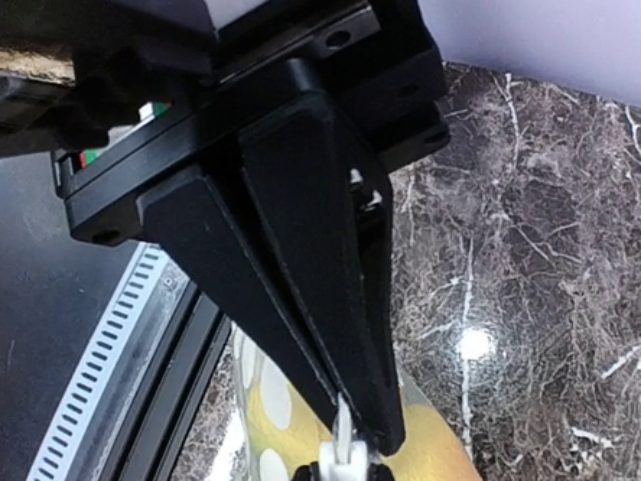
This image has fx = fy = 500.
Q: What's the length of the vector from pixel (516, 280) to pixel (6, 461), in cm? A rough figure will do. Digits only.
A: 50
Q: What is the distance between pixel (308, 379) and pixel (598, 374), measured point to point, in cm? A rough figure will do. Digits only.
A: 36
Q: At what distance from the camera does pixel (598, 374) appear, in cm? A rough figure will do. Digits only.
A: 36
Q: How far are pixel (618, 117) and pixel (293, 26) from each other, in cm? A rough figure will do. Digits only.
A: 57
Q: How far does the camera sit from pixel (293, 26), in cm? A rough figure will do. Digits only.
A: 10
Q: depth from camera for pixel (6, 461)
I need it in cm. A rough figure will do. Digits only.
A: 36
Q: What's the range from the camera to pixel (308, 379), in cm? A rough figure will do. Digits only.
A: 10
Q: What's nearer the camera in this picture, pixel (618, 117) or pixel (553, 390)?
A: pixel (553, 390)
